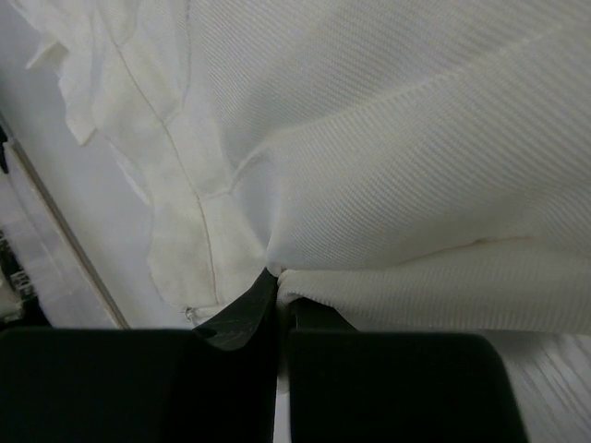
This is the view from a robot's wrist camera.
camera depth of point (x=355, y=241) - 3 inches
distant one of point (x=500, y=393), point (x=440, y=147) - Point (x=440, y=147)
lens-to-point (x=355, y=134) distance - 3 inches
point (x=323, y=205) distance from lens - 3 inches
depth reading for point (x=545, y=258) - 3 inches
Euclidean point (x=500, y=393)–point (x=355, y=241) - 2 inches
